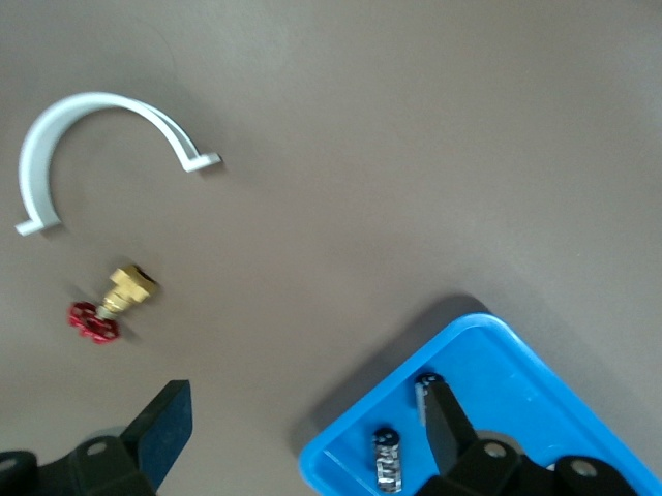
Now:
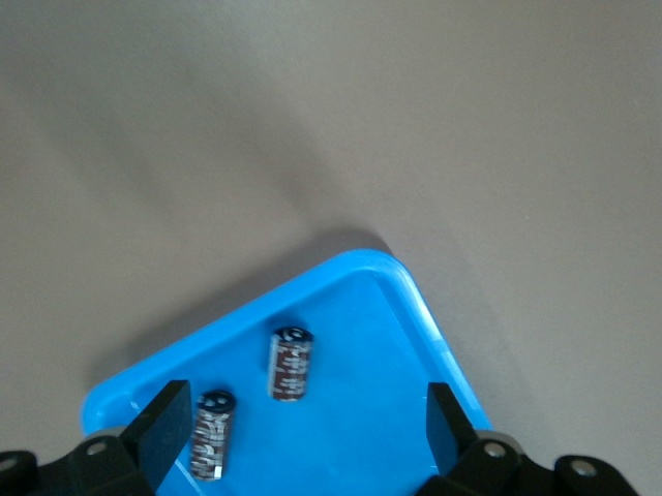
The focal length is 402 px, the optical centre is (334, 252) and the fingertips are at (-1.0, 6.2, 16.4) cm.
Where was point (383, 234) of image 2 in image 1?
[476, 294]
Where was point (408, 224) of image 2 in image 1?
[493, 285]
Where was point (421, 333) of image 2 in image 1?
[531, 367]
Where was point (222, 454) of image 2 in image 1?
[399, 473]
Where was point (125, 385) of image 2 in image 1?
[323, 443]
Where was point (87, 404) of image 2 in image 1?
[300, 462]
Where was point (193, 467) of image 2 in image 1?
[382, 485]
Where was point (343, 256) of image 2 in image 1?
[458, 321]
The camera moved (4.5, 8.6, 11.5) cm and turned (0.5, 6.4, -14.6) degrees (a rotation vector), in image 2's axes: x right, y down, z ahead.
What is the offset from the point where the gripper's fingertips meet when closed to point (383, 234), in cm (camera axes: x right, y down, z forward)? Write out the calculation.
Same point in image 1: (476, 294)
Lens distortion: small
With the camera's turn undone = (476, 294) rotated by (-0.5, -6.4, 14.6) degrees = (413, 324)
Disparity in y = 324 - 234 = 90 px
Pixels from centre = 324 - 252 = 72 px
Depth = (focal length × move down - pixels from centre × move ahead) / disparity = (402 × 8.6 - 72 × 11.5) / 90 = (3457.2 - 828) / 90 = 2629.2 / 90 = 29.2 cm
Right of the camera = (x - centre x) × depth / focal length = (383 - 334) × 29.2 / 402 = 3.6 cm
Down from the camera = (y - centre y) × depth / focal length = (234 - 252) × 29.2 / 402 = -1.3 cm
Offset = (right, down, depth) - fingertips = (3.6, -1.3, 29.2) - (-1.0, 6.2, 16.4) = (4.6, -7.5, 12.8) cm
Would the fingertips close on that exact spot? no
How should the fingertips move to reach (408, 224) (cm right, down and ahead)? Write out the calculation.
Same point in image 1: (493, 285)
Lens distortion: small
With the camera's turn undone = (493, 285) rotated by (-0.5, -6.4, 14.6) degrees = (430, 319)
Disparity in y = 319 - 224 = 95 px
Pixels from centre = 319 - 252 = 67 px
Depth = (focal length × move down - pixels from centre × move ahead) / disparity = (402 × 8.6 - 67 × 11.5) / 95 = (3457.2 - 770.5) / 95 = 2686.7 / 95 = 28.3 cm
Right of the camera = (x - centre x) × depth / focal length = (408 - 334) × 28.3 / 402 = 5.2 cm
Down from the camera = (y - centre y) × depth / focal length = (224 - 252) × 28.3 / 402 = -2.0 cm
Offset = (right, down, depth) - fingertips = (5.2, -2.0, 28.3) - (-1.0, 6.2, 16.4) = (6.2, -8.2, 11.9) cm
Would the fingertips close on that exact spot? no
